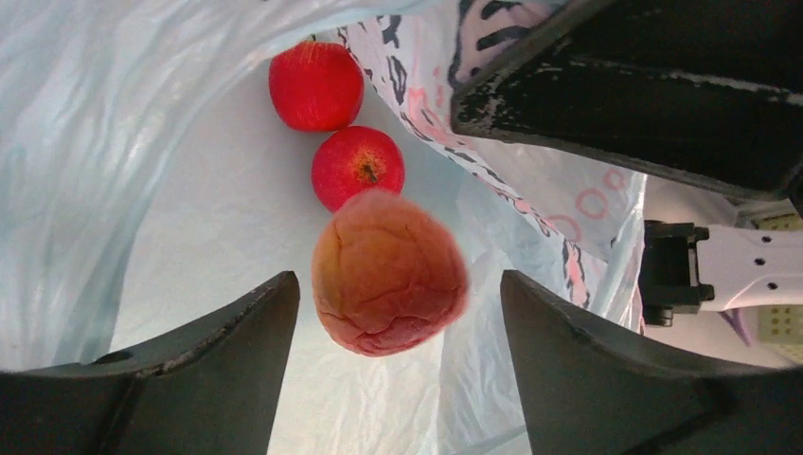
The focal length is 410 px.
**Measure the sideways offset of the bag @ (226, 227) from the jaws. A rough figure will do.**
Left: 0.14 meters.

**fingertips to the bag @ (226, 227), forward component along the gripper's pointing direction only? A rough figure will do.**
0.13 meters.

